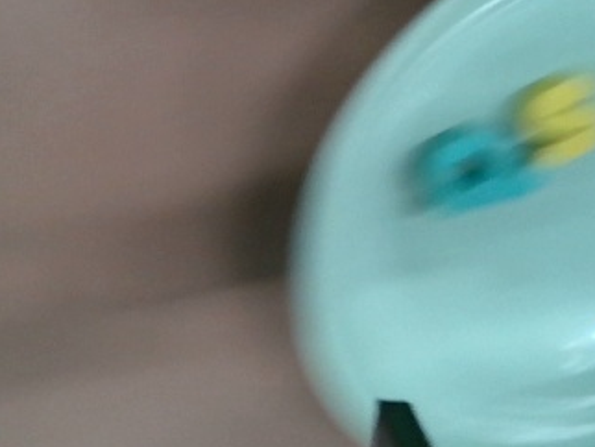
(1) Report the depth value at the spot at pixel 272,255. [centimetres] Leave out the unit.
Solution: 23.1
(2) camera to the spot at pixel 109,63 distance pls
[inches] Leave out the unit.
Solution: 7.7
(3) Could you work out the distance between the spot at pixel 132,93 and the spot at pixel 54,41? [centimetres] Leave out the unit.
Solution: 2.6
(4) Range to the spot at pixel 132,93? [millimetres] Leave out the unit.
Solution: 200
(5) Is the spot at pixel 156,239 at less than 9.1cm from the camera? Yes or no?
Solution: No.
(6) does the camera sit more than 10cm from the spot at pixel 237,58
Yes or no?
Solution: Yes.
